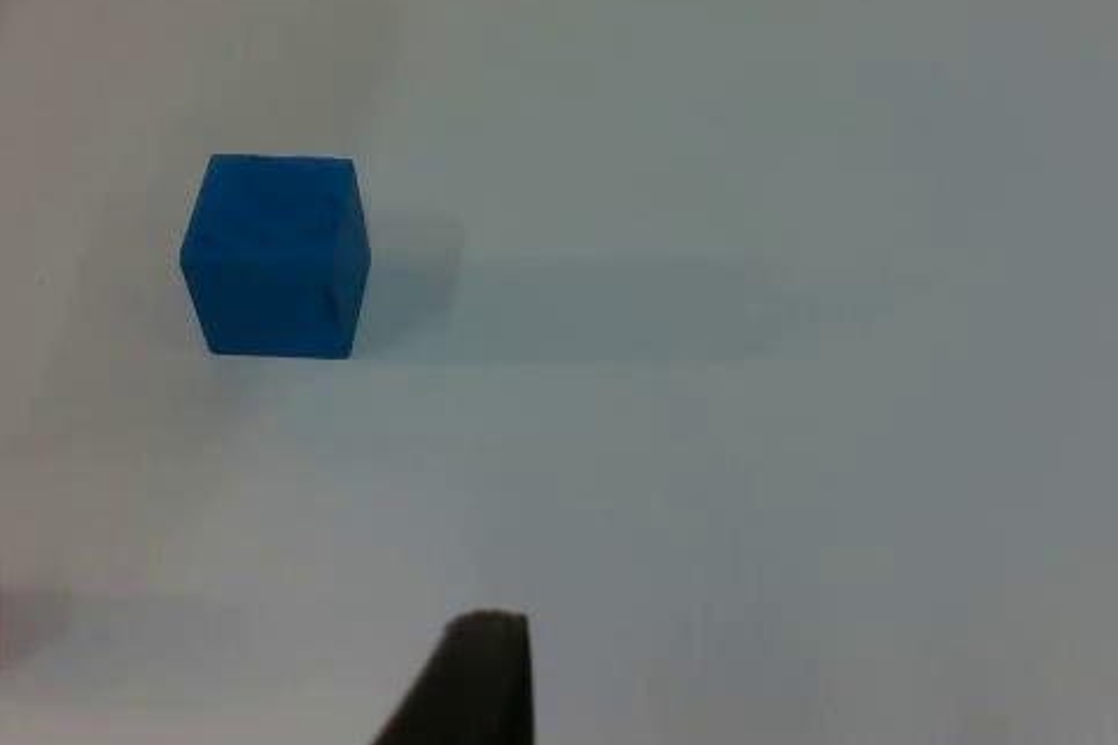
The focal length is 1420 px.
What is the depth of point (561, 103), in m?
0.58
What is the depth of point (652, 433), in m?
0.48
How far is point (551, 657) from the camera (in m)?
0.42
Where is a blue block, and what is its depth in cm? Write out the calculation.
Position in the image: (276, 255)
Opposite edges: (272, 353), (278, 157)
Apparent size = sqrt((278 - 272)^2 + (353 - 157)^2) = 196 px
Real size ≈ 6.7 cm
Distance = focal length * real size / apparent size = 1420 * 6.7 / 196 = 48.5 cm
